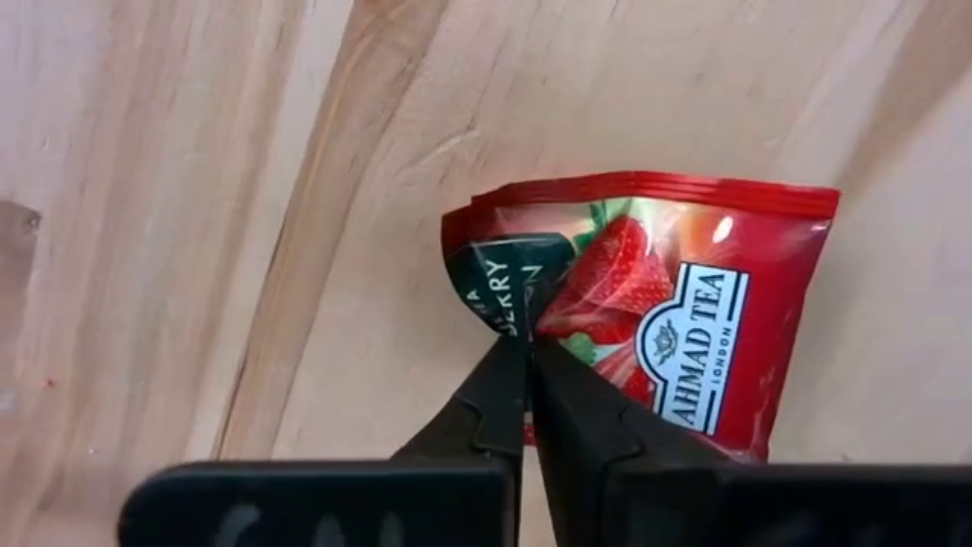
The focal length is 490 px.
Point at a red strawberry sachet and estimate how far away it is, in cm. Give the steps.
Location: (646, 266)
Endpoints: (443, 227), (797, 326)
Apparent span = √((797 − 443)² + (326 − 227)²) = 368 px
True span ≈ 6.1 cm
Distance from the camera = focal length × true span ÷ apparent span = 490 × 6.1 ÷ 368 = 8.1 cm
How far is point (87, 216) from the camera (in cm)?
8.4
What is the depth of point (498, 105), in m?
0.078
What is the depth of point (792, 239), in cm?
7.6
